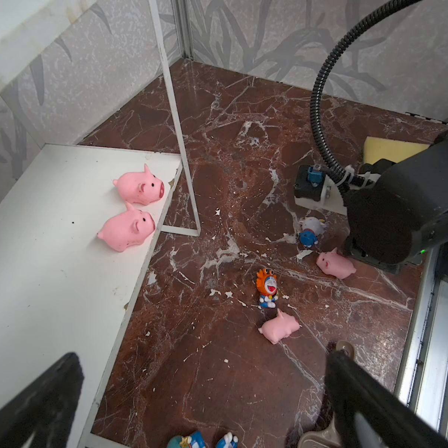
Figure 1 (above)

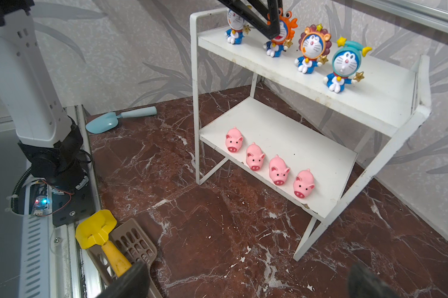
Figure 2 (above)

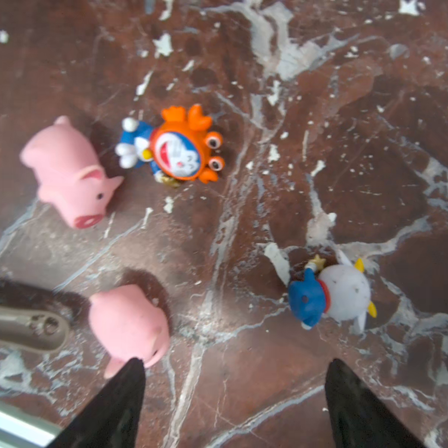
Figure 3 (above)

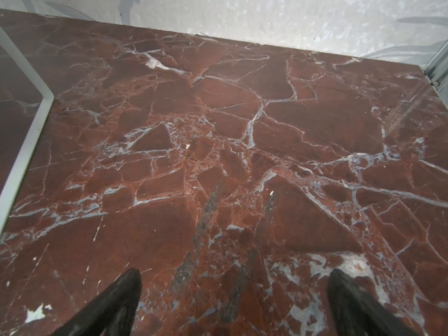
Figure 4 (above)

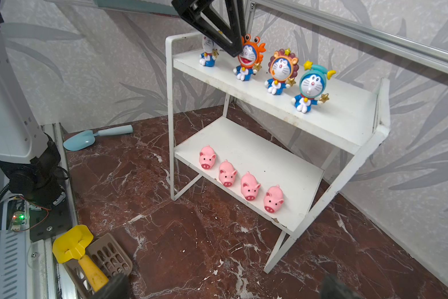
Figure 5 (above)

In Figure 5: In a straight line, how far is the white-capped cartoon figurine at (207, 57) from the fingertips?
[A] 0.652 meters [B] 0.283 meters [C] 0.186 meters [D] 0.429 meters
[B] 0.283 meters
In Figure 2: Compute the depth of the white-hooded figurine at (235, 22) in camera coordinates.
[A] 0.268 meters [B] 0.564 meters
[A] 0.268 meters
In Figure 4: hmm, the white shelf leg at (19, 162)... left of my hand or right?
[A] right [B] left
[B] left
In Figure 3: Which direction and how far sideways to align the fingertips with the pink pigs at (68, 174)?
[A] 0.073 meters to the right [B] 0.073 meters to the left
[B] 0.073 meters to the left
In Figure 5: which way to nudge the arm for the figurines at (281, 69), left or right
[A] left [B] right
[B] right
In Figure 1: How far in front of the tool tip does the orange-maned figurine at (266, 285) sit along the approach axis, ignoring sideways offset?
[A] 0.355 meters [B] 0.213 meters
[B] 0.213 meters
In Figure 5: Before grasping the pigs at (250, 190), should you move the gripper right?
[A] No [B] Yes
[B] Yes
